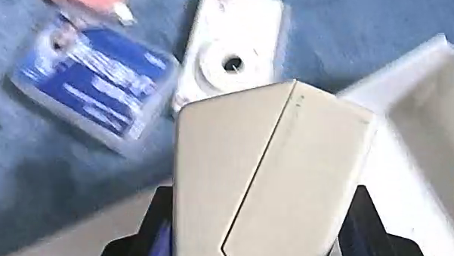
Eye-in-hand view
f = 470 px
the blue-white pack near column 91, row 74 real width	6 centimetres
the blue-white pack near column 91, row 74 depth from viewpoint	24 centimetres
